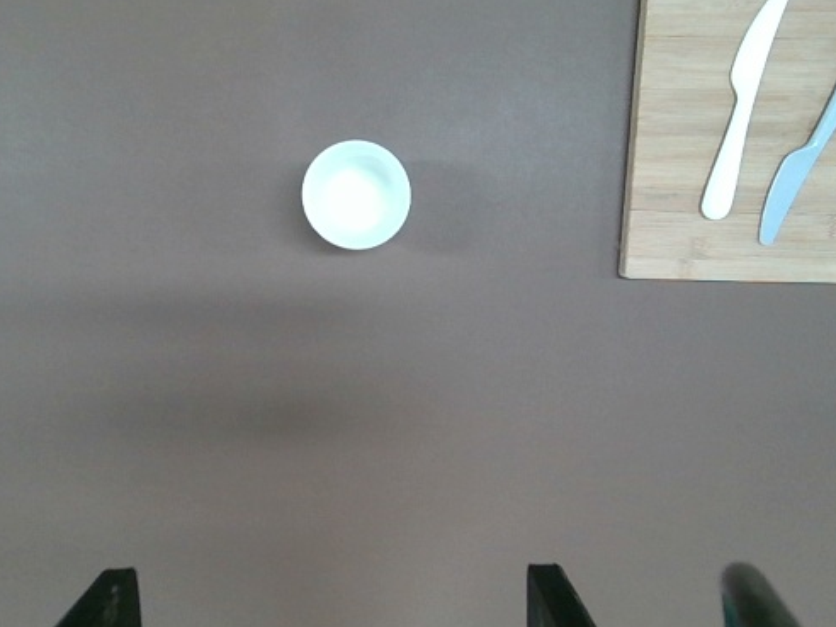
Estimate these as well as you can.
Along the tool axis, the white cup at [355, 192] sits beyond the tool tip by 328 mm.
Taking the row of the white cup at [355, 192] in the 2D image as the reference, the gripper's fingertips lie below it.
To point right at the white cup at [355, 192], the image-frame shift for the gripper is up.
